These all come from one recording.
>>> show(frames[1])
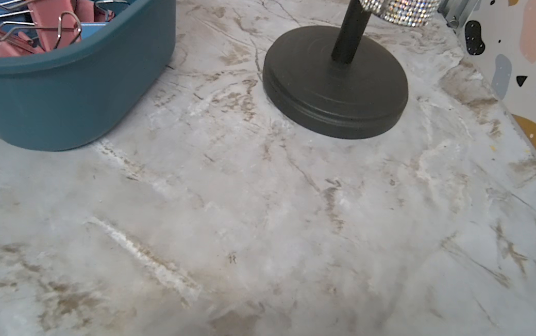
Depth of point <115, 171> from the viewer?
About 0.199 m
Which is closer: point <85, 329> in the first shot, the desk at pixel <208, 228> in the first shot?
Point <85, 329> in the first shot
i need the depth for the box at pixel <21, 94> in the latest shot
About 0.162 m
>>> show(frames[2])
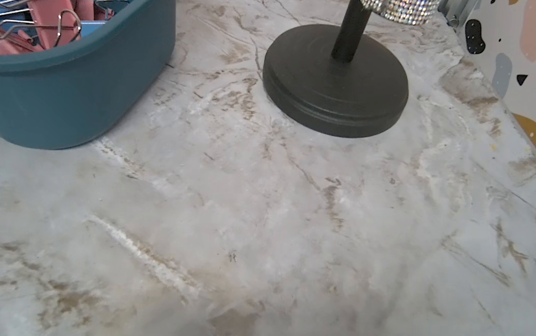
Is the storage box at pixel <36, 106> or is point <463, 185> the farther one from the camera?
Point <463, 185>
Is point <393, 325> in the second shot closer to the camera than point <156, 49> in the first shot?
Yes
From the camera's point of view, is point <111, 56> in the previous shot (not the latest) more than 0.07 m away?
Yes
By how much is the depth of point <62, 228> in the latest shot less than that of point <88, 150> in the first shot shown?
0.034 m
